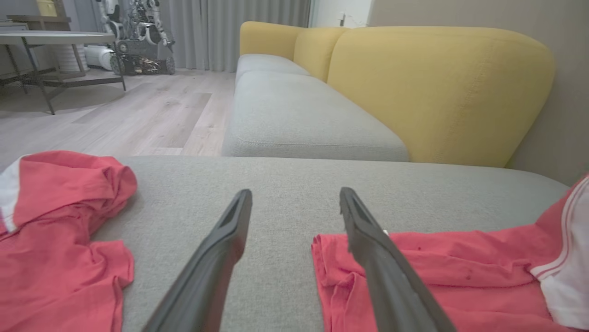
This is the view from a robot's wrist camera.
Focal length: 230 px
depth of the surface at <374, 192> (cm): 35.7
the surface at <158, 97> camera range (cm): 193.8
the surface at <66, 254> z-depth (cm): 20.2
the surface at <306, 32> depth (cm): 213.7
